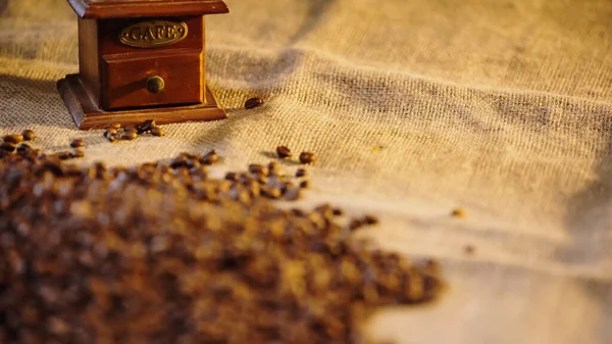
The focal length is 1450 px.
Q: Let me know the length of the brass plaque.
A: 4.0 cm
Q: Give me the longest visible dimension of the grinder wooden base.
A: 9.9 cm
